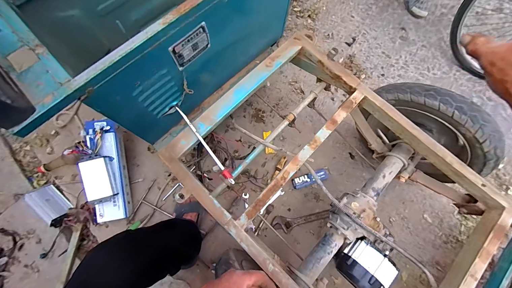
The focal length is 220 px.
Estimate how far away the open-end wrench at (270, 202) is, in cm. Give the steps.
Edges: (258, 214), (282, 190)
Physical size parallel to the image plane ≈ 13.9 cm
Size in pixels = sqrt((282 - 258)^2 + (214 - 190)^2) = 34 px
Depth = focal length * physical size / size in pixels = 220 * 13.9 / 34 = 89.9 cm
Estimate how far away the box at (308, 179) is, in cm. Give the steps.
Edges: (292, 185), (329, 172)
Physical size parallel to the image plane ≈ 16.7 cm
Size in pixels = sqrt((329 - 292)^2 + (185 - 172)^2) = 39 px
Depth = focal length * physical size / size in pixels = 220 * 16.7 / 39 = 94.2 cm
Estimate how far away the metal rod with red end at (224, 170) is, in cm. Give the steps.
Edges: (173, 107), (234, 183)
Physical size parallel to the image plane ≈ 27.5 cm
Size in pixels = sqrt((234 - 173)^2 + (183 - 107)^2) = 97 px
Depth = focal length * physical size / size in pixels = 220 * 27.5 / 97 = 62.4 cm
